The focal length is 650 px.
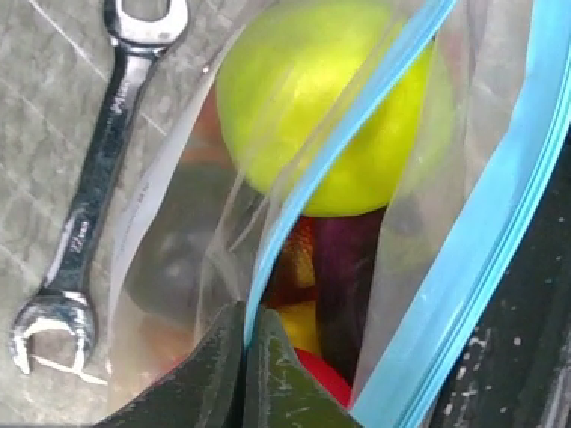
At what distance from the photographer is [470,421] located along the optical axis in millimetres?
373

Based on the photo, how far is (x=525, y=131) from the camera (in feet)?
0.431

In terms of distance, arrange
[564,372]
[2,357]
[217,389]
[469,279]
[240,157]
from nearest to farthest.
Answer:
[217,389] → [469,279] → [240,157] → [2,357] → [564,372]

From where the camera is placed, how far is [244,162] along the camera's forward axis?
0.628 feet

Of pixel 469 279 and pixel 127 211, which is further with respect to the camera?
pixel 127 211

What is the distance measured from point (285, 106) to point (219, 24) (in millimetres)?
213

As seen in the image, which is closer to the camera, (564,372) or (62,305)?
(62,305)

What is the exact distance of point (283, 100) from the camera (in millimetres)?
186

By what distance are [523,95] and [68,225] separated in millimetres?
268

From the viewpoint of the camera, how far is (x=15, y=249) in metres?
0.339

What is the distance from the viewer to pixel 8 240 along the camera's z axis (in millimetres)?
339

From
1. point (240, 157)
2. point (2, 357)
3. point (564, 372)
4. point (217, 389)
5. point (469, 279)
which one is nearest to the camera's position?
point (217, 389)

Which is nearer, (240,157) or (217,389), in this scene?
(217,389)

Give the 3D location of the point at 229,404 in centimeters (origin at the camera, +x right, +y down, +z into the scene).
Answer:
(-0.8, 2.7, 8.9)

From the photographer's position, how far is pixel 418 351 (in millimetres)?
126

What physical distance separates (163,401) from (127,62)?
30.3 centimetres

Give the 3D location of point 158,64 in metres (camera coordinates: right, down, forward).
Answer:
(-0.071, -0.084, 0.368)

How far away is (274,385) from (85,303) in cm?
26.5

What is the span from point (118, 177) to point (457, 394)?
0.751 ft

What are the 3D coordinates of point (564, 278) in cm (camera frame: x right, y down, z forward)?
(17.1, 4.0, 39.8)

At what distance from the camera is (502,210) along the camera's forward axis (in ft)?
0.423

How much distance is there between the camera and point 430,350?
125 millimetres

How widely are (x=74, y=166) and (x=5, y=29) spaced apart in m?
0.084
